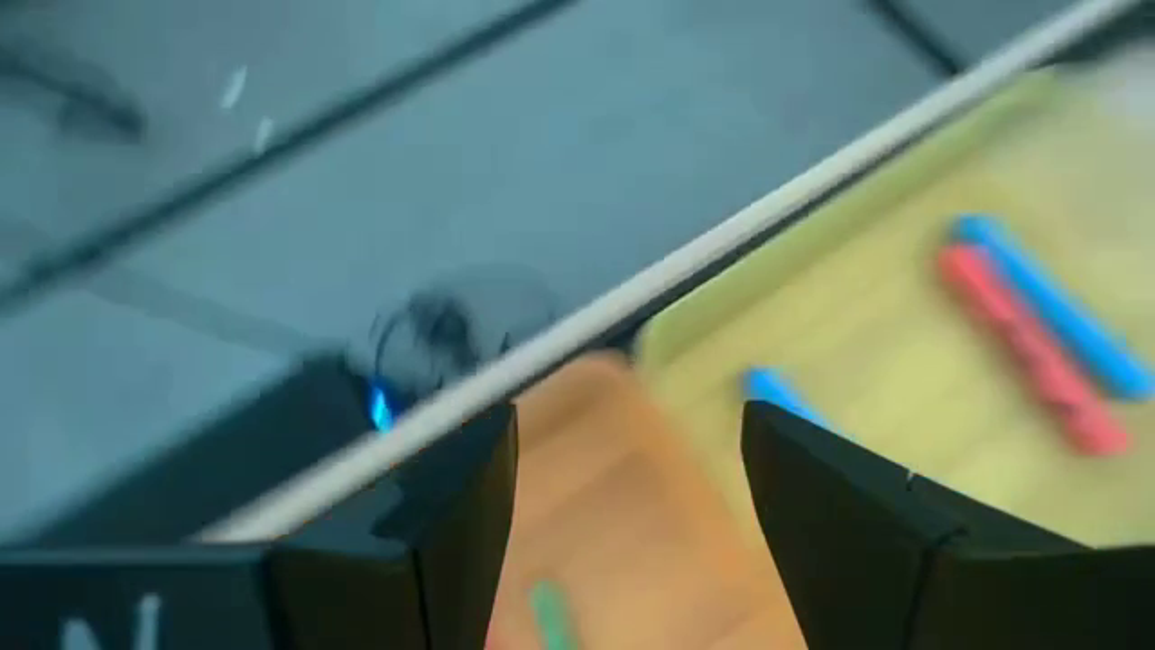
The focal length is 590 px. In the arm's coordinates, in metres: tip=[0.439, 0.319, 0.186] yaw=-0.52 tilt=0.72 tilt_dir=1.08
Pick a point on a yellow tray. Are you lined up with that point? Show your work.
Yellow tray: pixel (903, 363)
Spot straight below the gripper: (618, 510)
Gap right in the picture ≈ 0.144 m
Gap up in the picture ≈ 0.067 m
Picture right, in the arm's axes = (cos(yaw), sin(yaw)) = (cos(-0.52), sin(-0.52)) = (0.868, -0.497)
Picture up, in the arm's axes = (-sin(yaw), cos(yaw)) = (0.497, 0.868)
Move = gap right × picture right + gap up × picture up = 0.144 × (0.868, -0.497) + 0.067 × (0.497, 0.868) = (0.158, -0.013) m
Goal = tip + move = (0.439, 0.319) + (0.158, -0.013) = (0.597, 0.306) m
Length of the move = √(0.158² + (-0.013)²) = 0.159 m
Lined up (within 0.02 m)? 0.159 ≥ 0.02, so no
